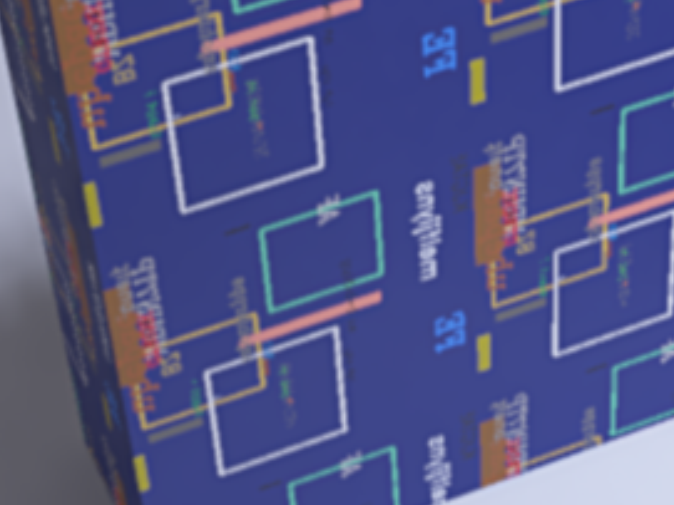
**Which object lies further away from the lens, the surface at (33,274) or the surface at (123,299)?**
surface at (33,274)

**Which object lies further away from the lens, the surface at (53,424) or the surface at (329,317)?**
surface at (53,424)

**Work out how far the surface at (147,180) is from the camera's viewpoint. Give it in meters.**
0.514

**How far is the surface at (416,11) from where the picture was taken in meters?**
0.512

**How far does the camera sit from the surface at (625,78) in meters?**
0.549

